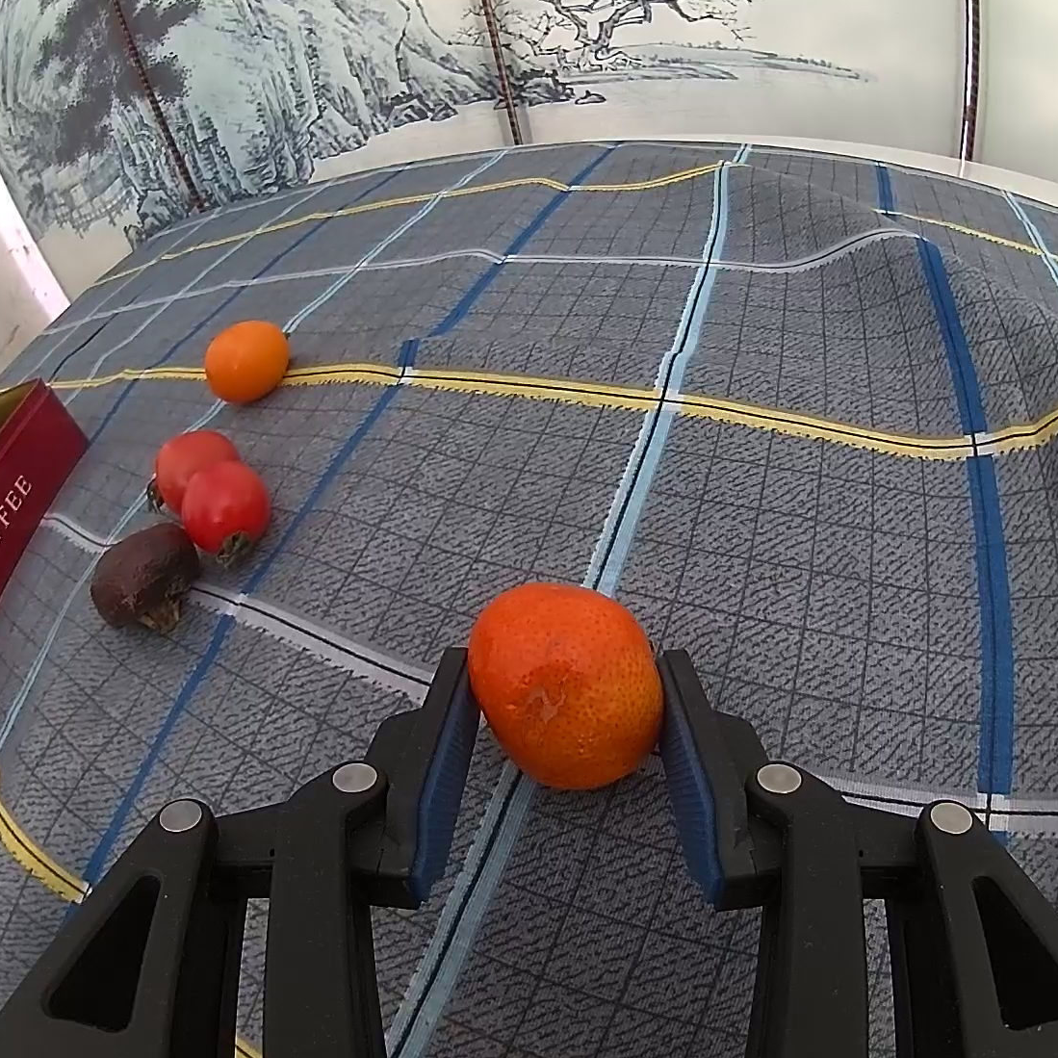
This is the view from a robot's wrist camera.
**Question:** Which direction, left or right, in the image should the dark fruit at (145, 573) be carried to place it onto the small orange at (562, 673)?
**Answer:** right

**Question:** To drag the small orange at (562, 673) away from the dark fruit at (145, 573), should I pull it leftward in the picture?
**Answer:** no

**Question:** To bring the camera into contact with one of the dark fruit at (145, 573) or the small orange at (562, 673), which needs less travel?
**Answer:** the small orange

